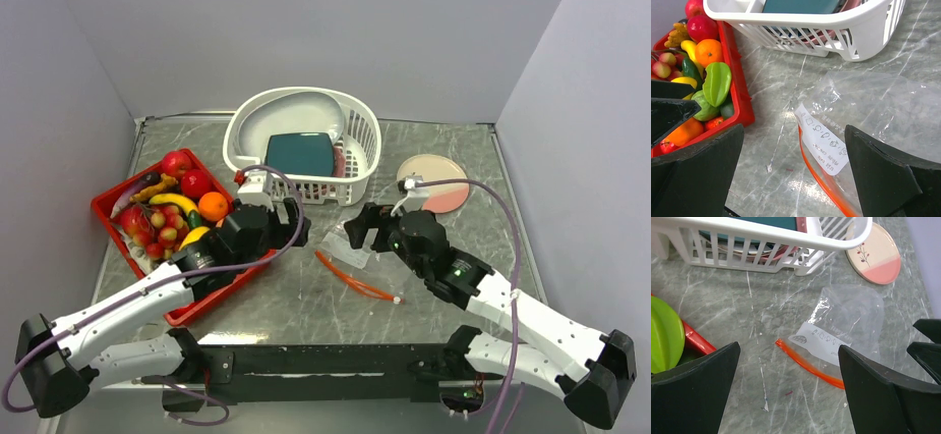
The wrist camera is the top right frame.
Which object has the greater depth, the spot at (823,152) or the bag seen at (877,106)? It would be the bag seen at (877,106).
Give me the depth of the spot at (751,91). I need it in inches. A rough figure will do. I'd say 18 inches.
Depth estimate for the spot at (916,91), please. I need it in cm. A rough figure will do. Close to 31 centimeters.
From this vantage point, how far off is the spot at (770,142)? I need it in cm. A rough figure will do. About 40 centimeters from the camera.
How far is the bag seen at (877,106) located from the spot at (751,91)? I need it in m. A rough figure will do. 0.31 meters or so.
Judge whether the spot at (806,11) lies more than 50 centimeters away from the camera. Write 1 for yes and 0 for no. 0
